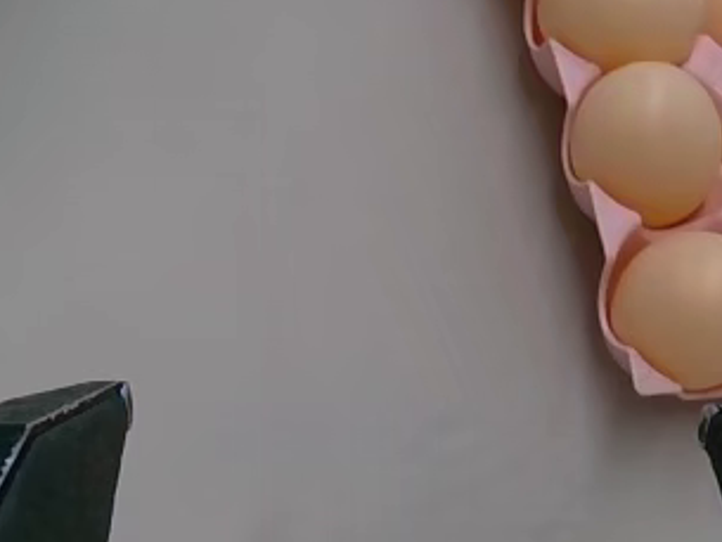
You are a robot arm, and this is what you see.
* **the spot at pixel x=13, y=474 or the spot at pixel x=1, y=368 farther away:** the spot at pixel x=1, y=368
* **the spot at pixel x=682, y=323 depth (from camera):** 218 mm
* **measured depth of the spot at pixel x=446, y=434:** 224 mm
